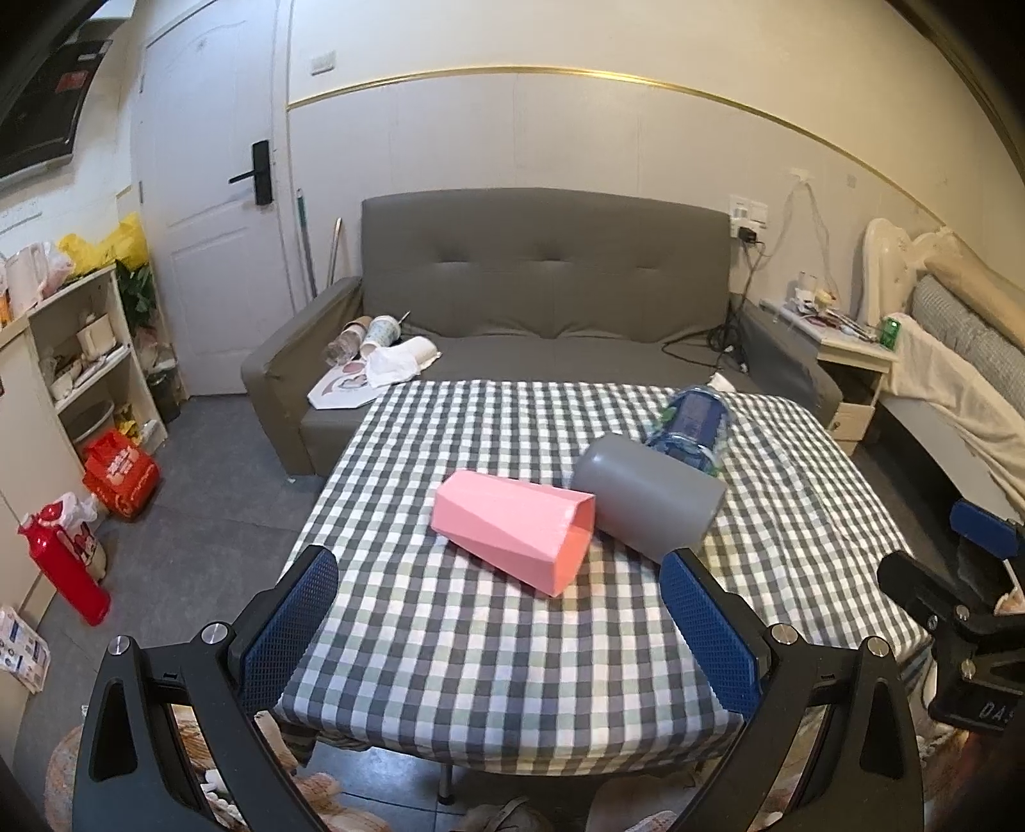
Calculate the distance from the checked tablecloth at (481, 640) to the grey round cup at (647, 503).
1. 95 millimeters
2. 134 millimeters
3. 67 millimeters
2
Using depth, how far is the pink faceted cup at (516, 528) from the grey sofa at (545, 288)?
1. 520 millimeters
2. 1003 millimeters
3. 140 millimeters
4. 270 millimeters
2
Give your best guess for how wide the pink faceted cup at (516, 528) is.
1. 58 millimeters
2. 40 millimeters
1
